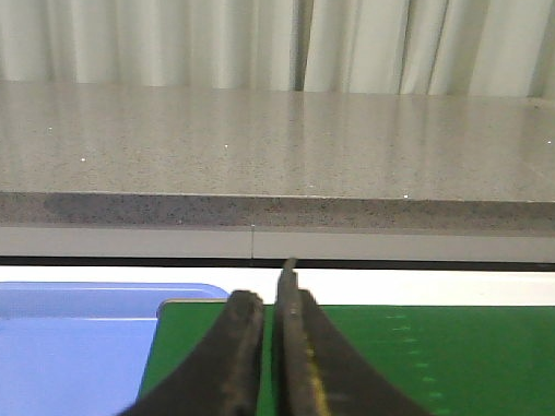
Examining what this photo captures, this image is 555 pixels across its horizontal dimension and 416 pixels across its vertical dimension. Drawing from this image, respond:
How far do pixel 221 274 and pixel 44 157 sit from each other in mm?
288

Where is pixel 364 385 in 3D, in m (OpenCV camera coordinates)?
(0.012, 0.026, 0.078)

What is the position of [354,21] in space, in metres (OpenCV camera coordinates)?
(0.161, -0.392, 1.123)

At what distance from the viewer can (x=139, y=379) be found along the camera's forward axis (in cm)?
45.9

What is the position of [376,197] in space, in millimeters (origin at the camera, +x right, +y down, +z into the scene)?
(115, -13, 622)

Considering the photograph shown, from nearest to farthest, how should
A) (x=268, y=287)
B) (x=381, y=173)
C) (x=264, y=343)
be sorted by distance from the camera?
1. (x=264, y=343)
2. (x=268, y=287)
3. (x=381, y=173)

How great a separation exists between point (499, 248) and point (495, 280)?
0.04m

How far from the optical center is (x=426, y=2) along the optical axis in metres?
1.10

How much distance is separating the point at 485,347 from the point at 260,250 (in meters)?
0.29

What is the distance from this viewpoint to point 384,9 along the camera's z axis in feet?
3.63

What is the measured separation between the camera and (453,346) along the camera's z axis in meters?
0.41

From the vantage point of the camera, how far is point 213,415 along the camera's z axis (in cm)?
6.9

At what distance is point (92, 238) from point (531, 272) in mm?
524

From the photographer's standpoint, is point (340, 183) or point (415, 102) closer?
point (340, 183)

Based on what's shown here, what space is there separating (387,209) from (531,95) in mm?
769

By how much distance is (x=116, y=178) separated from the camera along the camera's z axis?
0.64 metres

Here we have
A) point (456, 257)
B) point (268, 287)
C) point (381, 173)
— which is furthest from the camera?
point (381, 173)

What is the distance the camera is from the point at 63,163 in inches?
26.98

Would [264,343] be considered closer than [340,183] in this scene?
Yes

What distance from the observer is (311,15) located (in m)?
1.11

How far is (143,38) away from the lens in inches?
43.97

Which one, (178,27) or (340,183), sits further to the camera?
(178,27)

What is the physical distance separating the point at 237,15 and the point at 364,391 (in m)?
1.12
